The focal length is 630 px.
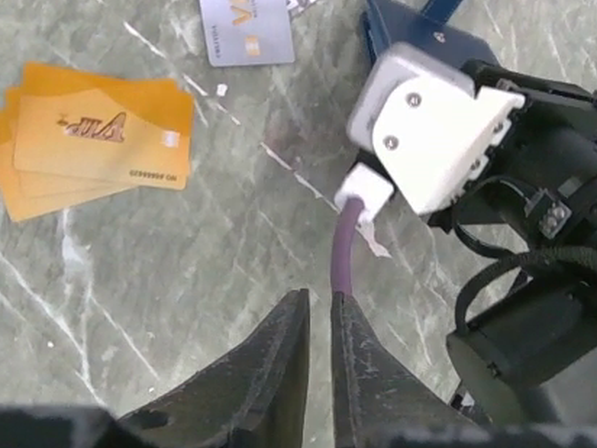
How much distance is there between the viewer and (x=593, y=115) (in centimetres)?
30.2

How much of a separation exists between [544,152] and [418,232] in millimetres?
154

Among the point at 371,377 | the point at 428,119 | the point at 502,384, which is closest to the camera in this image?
the point at 371,377

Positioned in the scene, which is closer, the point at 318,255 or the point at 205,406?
the point at 205,406

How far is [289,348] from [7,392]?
10.24 inches

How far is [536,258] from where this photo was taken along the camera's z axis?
0.847 ft

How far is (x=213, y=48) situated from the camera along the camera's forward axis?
0.360m

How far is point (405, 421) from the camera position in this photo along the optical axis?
0.245 feet

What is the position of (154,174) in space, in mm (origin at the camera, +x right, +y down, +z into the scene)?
(-77, -27, 346)

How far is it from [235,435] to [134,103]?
29.8cm

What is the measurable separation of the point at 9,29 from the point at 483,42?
11.21 inches

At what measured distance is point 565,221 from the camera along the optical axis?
0.261 m

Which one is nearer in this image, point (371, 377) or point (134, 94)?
point (371, 377)

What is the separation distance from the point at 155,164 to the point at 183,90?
0.148 ft

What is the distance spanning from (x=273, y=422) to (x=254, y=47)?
0.316m

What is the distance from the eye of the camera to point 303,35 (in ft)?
1.273

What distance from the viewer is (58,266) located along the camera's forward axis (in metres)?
0.327

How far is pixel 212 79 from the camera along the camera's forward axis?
0.363 meters

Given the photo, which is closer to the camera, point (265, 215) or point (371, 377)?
point (371, 377)

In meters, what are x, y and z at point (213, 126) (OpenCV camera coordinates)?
(-0.047, -0.055, 0.363)

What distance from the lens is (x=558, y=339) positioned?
0.727 feet

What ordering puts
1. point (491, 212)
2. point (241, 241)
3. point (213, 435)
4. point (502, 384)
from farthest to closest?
1. point (241, 241)
2. point (491, 212)
3. point (502, 384)
4. point (213, 435)

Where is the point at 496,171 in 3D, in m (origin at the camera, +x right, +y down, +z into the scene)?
(0.093, -0.024, 0.287)
